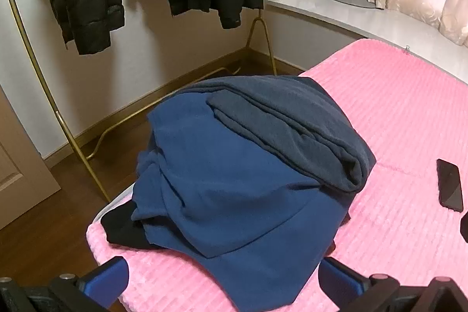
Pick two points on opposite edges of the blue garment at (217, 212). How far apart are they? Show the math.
Physical size ≈ 24.2 cm
Edges: (188, 255), (262, 148)
Size in the image = √((262 − 188)² + (255 − 148)²) = 130 px
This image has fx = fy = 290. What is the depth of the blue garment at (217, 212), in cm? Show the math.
Distance from the camera = focal length × physical size / size in the image = 290 × 24.2 / 130 = 54.0 cm
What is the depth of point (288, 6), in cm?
153.7
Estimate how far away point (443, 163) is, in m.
0.683
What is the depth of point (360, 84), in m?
0.918
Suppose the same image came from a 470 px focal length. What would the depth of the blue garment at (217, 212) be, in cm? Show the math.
Distance from the camera = focal length × physical size / size in the image = 470 × 24.2 / 130 = 87.5 cm
